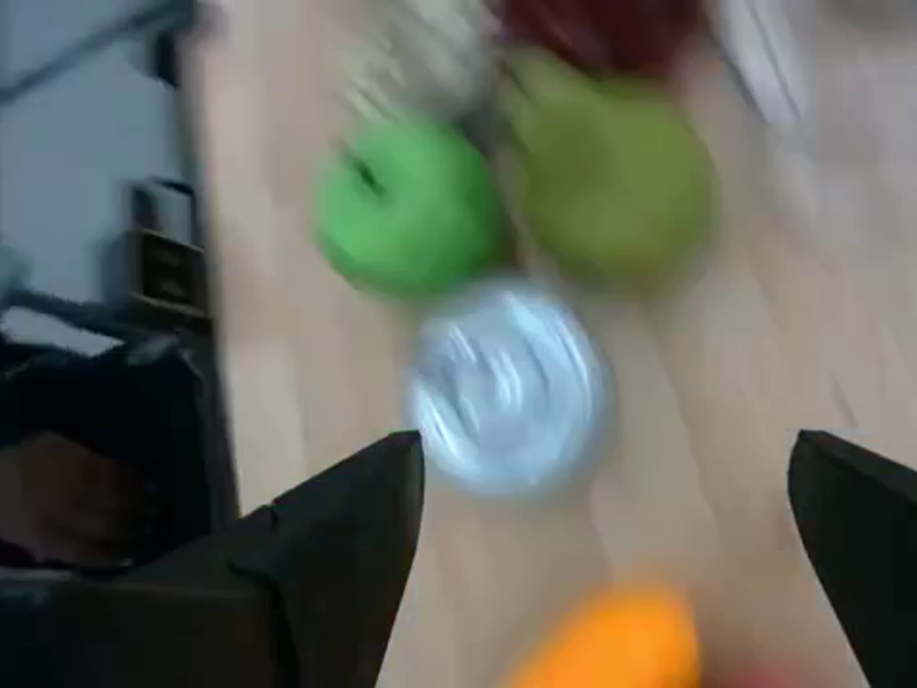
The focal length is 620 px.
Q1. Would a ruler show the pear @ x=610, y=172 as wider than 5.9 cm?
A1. yep

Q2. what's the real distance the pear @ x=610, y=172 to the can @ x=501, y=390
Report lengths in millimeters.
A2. My estimate is 95 mm.

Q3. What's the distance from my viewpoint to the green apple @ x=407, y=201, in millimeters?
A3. 245 mm, roughly.

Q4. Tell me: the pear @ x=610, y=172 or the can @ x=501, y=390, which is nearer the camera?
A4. The pear is the nearer one.

